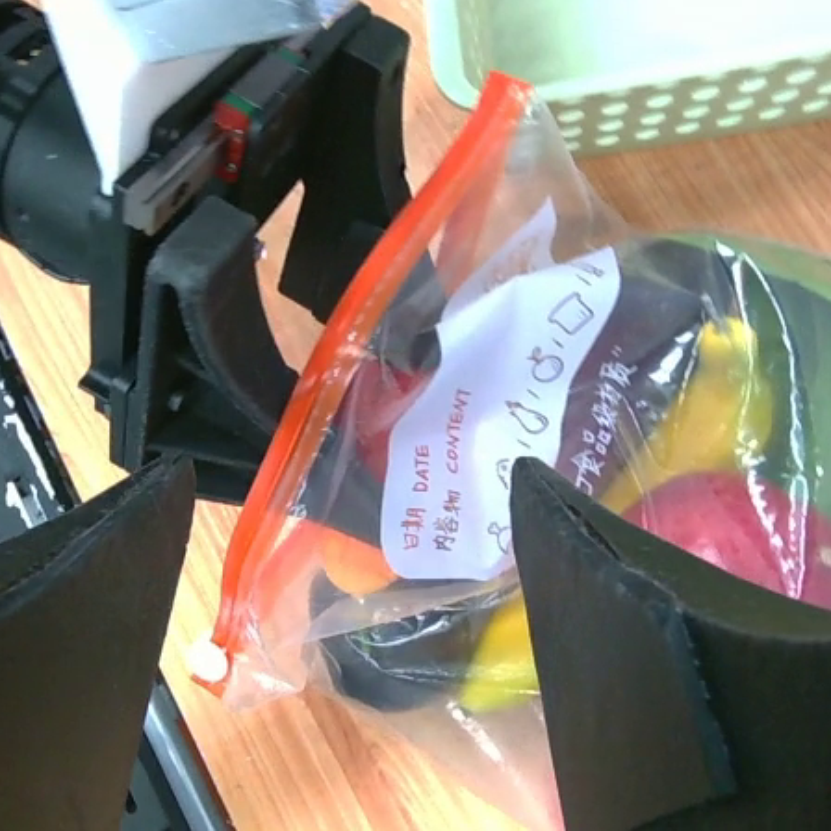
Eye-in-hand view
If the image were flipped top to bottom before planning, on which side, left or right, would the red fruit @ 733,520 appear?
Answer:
Right
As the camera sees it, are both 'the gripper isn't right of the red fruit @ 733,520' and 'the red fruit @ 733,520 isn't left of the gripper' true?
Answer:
Yes
